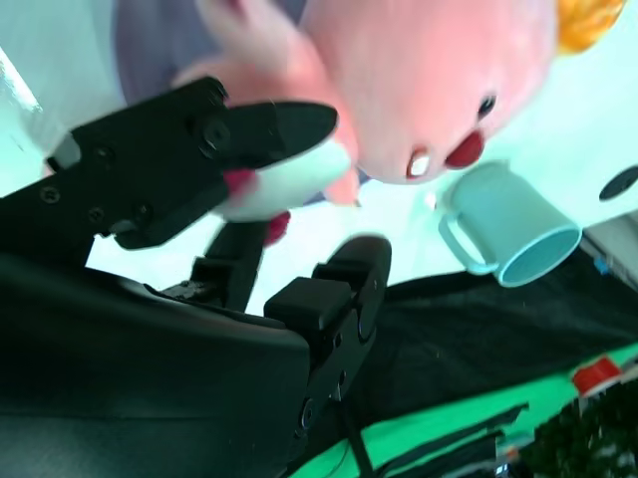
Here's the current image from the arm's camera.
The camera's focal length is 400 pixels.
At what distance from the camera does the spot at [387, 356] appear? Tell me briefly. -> Approximately 748 mm.
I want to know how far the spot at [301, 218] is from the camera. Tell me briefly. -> Looks like 338 mm.
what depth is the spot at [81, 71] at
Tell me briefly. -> 200 mm, roughly.
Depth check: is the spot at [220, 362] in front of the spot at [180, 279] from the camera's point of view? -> yes
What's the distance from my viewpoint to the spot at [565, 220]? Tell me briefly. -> 320 mm from the camera.
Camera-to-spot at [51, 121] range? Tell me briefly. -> 212 mm from the camera.
